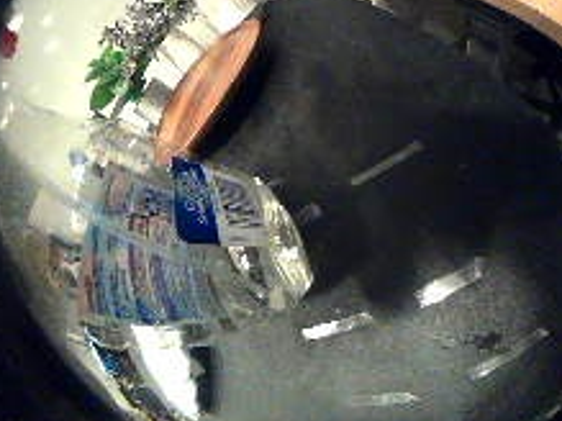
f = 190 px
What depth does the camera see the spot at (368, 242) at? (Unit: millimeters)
approximately 106 mm
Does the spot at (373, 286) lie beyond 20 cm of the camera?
no
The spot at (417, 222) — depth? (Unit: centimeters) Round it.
approximately 9 cm
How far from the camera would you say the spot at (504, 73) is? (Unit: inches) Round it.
approximately 6 in
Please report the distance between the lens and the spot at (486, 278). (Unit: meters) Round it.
approximately 0.06 m
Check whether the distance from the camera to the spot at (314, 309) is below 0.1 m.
no
